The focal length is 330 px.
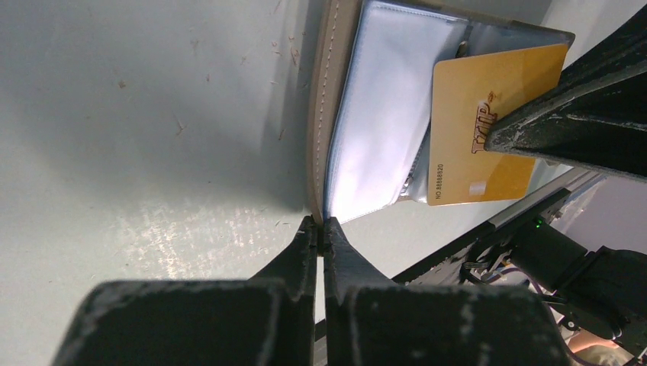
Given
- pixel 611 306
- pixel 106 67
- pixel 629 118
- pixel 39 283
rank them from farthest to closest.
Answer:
1. pixel 611 306
2. pixel 629 118
3. pixel 39 283
4. pixel 106 67

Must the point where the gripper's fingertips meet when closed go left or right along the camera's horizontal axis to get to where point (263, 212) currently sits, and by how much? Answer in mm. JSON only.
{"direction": "left", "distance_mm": 25}

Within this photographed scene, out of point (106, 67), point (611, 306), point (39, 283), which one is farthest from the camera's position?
point (611, 306)

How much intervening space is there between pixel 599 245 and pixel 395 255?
0.59 metres

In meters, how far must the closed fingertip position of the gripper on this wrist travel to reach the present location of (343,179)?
0.02

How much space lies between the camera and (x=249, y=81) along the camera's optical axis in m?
0.10

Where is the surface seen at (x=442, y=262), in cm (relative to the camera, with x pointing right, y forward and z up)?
(11.0, 30.7, -7.4)

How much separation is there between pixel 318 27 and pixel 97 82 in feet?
0.21

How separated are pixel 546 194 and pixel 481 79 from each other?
31.9 centimetres

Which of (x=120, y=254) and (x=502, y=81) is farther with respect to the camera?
(x=502, y=81)

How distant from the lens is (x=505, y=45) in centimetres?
15.3

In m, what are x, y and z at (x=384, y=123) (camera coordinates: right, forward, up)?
(0.026, 0.144, 0.026)

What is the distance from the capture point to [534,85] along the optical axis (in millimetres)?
146

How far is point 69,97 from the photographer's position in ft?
0.26

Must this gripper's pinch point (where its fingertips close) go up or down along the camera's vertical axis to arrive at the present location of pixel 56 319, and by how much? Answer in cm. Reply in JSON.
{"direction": "down", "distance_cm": 2.7}

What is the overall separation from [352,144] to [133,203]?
84 mm

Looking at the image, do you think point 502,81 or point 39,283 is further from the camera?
point 502,81

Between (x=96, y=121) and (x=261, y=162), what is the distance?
0.05 m

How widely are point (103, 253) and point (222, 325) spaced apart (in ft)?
0.32

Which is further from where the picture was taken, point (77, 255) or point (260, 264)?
point (260, 264)

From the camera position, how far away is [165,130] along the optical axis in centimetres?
9.7

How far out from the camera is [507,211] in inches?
13.77

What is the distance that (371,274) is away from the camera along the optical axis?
84 millimetres

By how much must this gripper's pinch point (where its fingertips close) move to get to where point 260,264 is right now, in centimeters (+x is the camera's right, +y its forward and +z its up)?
(-3.0, 0.8, -2.0)

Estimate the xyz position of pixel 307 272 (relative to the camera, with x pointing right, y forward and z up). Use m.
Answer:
(-0.005, 0.086, -0.023)

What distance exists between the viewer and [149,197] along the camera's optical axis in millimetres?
105

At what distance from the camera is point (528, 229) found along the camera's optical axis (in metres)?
0.38
